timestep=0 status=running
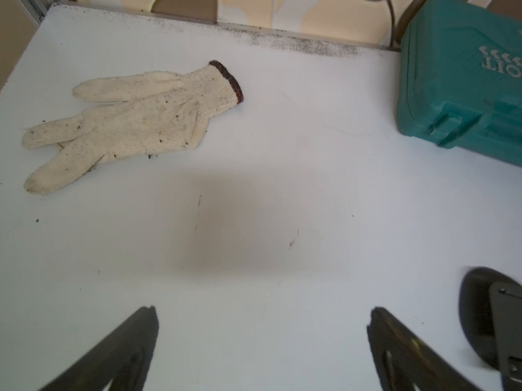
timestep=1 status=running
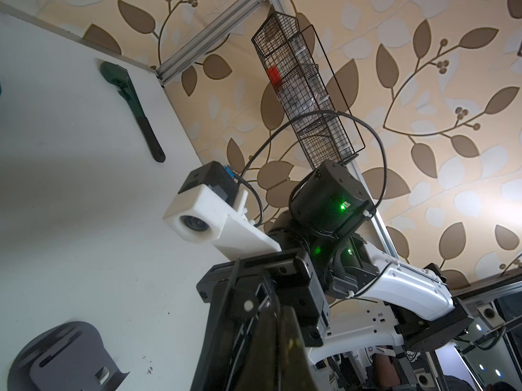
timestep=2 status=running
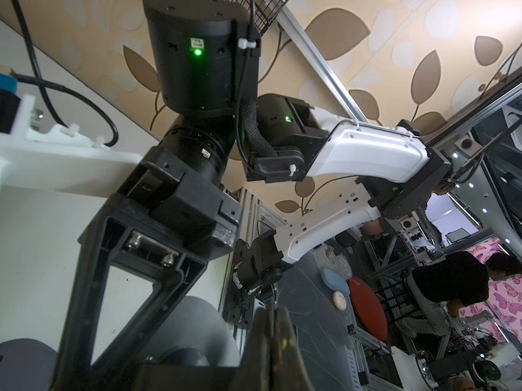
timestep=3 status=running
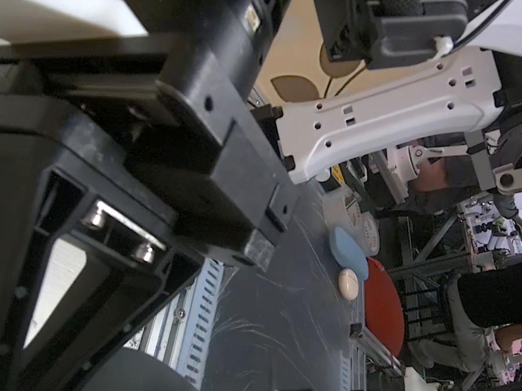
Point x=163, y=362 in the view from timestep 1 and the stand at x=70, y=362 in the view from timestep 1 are 13.6 centimeters apart.
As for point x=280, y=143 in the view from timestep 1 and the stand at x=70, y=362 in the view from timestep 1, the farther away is point x=280, y=143 in the view from timestep 1.
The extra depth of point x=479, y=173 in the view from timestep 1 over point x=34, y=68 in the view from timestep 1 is 17.4 centimeters.
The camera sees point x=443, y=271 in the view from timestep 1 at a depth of 63.7 centimeters.
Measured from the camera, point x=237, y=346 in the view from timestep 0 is 18.4 centimeters away.
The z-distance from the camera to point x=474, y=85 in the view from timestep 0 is 22.8 centimeters.
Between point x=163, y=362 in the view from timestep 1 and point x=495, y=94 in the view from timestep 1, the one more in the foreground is point x=163, y=362 in the view from timestep 1.
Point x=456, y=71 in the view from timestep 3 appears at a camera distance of 34.8 centimeters.
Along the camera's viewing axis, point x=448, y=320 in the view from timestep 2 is 209.1 centimeters out.
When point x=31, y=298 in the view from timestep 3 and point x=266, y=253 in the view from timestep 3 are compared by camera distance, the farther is point x=266, y=253 in the view from timestep 3.
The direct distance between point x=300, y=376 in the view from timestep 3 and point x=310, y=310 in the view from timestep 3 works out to 11.3 centimeters.
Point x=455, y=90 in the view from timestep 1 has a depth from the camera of 54.5 centimeters.
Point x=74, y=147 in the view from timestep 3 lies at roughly 9.9 centimeters from the camera.
